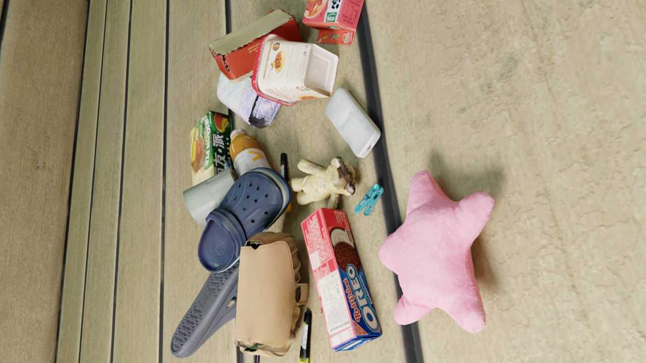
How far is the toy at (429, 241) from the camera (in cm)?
56.7
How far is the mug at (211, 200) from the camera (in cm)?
93.1
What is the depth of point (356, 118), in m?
0.74
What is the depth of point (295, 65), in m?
0.77
